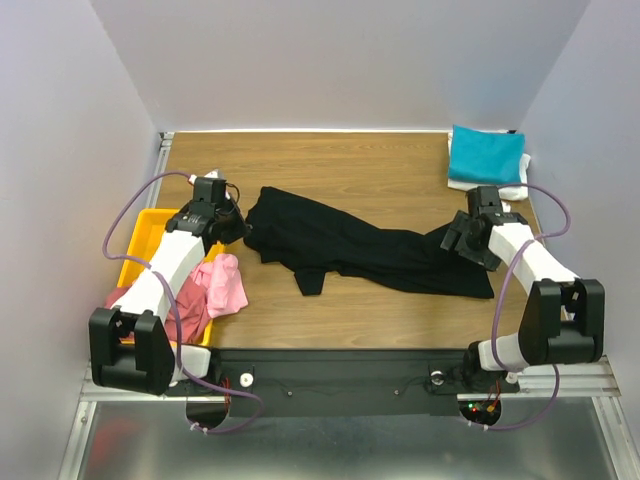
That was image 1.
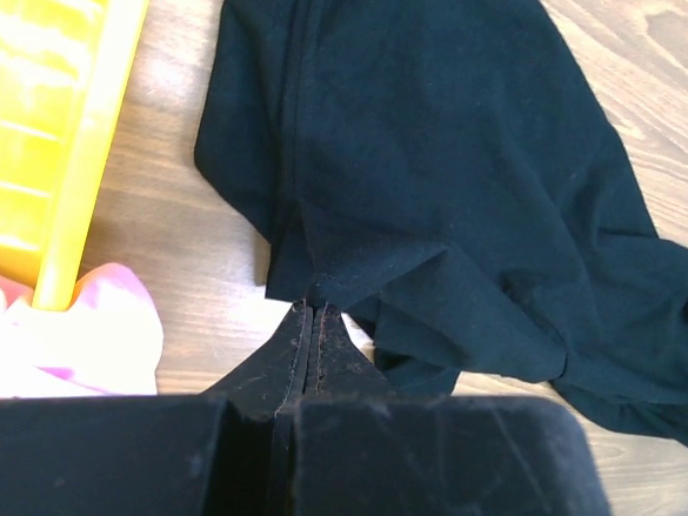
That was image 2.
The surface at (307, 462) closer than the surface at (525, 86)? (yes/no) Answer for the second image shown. Yes
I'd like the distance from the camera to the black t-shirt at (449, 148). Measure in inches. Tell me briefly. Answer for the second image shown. Approximately 11.4 in.
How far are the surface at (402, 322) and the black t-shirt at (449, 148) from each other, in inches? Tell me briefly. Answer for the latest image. Just about 4.5 in.
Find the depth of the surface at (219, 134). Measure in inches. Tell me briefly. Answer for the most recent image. Maybe 9.1 in.
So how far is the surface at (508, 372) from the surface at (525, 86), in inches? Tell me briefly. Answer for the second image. roughly 7.7 in
